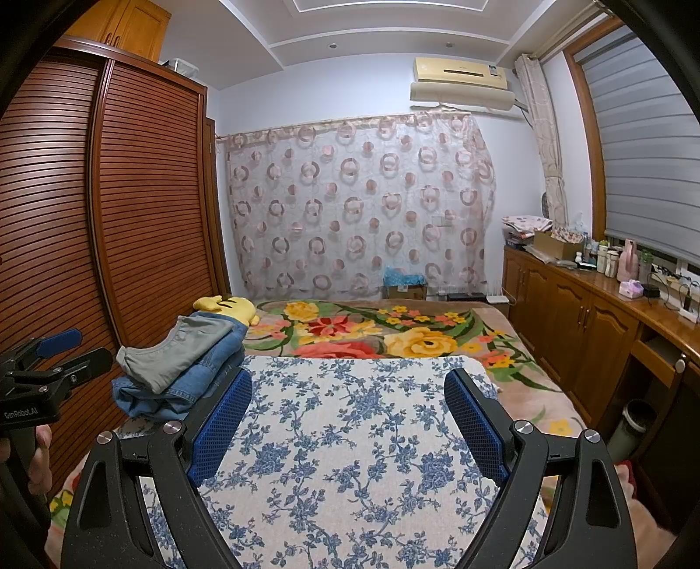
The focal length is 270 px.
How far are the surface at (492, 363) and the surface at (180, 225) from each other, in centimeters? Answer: It's about 142.0 centimeters.
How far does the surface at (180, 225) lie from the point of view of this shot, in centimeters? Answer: Its depth is about 106.3 centimeters.
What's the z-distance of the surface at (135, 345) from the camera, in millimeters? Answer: 789 millimeters.
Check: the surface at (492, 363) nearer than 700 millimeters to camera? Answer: no
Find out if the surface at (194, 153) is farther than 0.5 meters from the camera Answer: yes
